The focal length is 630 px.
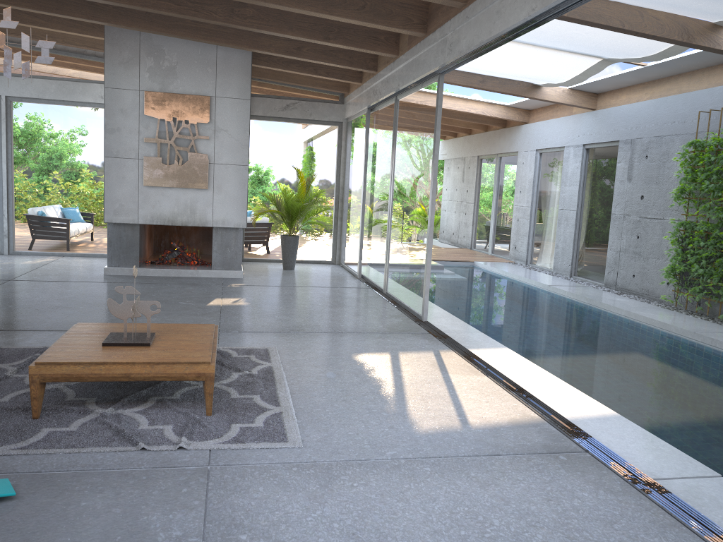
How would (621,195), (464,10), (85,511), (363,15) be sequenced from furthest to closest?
(621,195)
(363,15)
(464,10)
(85,511)

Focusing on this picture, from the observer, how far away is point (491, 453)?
356cm

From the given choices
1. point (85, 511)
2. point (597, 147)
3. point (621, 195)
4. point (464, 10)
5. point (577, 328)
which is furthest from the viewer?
point (597, 147)

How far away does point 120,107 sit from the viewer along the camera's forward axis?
8939 millimetres

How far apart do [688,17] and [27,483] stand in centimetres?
745

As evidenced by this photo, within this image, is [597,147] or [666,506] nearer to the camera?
[666,506]

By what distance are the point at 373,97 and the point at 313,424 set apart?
6482mm

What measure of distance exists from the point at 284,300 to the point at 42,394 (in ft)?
14.4

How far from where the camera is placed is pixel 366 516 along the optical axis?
2.80 metres

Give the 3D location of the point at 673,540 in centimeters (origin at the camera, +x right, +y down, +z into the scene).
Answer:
(136, 118, 274)

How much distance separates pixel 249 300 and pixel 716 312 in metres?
6.09

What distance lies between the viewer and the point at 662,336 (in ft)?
24.1

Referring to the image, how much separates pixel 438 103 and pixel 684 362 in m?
3.64

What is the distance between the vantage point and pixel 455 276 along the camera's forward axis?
11.6 metres

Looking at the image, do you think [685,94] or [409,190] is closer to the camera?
[409,190]

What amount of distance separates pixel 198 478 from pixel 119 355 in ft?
3.82

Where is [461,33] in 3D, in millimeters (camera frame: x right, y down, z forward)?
(920, -2187, 5765)

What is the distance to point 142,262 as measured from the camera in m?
9.74

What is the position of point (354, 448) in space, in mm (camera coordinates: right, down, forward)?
(-38, 1001, 3529)

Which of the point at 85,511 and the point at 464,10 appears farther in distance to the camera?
the point at 464,10

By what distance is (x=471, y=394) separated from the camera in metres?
4.61

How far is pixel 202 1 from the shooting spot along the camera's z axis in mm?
7309

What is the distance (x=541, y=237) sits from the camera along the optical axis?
1310cm
